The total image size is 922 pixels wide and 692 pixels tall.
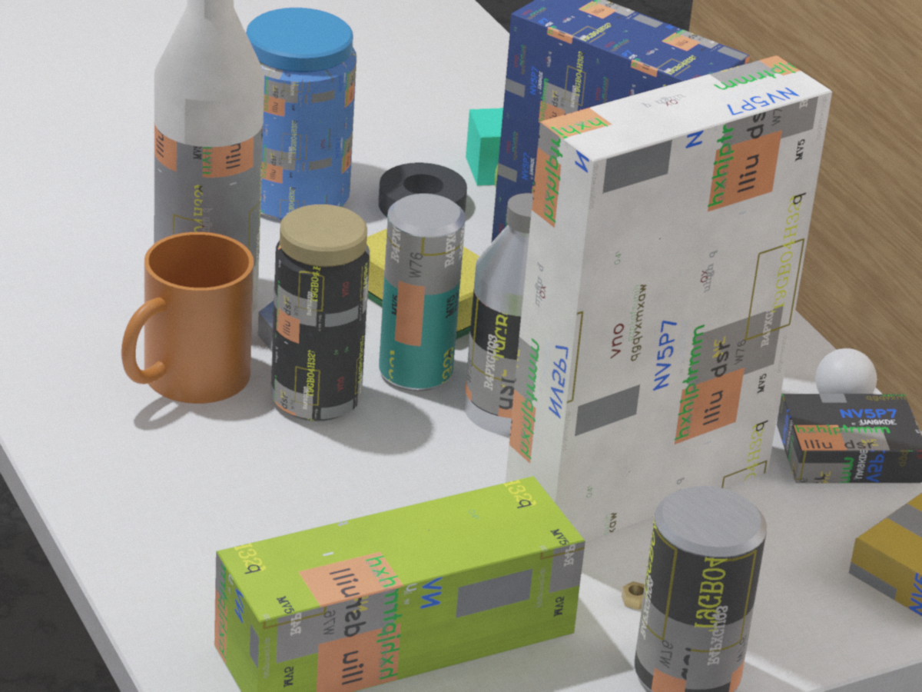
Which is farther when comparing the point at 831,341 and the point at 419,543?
the point at 831,341

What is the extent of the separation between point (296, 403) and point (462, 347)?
155 millimetres

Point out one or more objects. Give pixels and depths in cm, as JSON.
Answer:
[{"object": "box", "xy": [850, 438], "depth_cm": 173.1}]

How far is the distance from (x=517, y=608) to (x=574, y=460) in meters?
0.113

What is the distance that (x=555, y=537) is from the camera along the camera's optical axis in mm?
1544

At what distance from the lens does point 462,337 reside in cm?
185.1

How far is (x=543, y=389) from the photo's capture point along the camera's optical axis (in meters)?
1.597

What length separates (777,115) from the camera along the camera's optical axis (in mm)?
1556

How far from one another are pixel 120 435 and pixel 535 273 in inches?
13.14

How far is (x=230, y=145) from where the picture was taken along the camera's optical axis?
175.8 centimetres

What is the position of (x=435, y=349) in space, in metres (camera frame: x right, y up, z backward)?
(-0.018, -0.002, -1.770)

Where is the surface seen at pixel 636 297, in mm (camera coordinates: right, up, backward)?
(108, 29, -1567)

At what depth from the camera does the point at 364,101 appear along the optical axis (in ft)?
7.000

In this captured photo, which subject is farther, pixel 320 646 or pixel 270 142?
pixel 270 142

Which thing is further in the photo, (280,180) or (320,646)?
(280,180)

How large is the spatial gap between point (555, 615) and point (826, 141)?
98.9 centimetres

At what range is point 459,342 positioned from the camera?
184.5 cm

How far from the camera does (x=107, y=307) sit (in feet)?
6.077
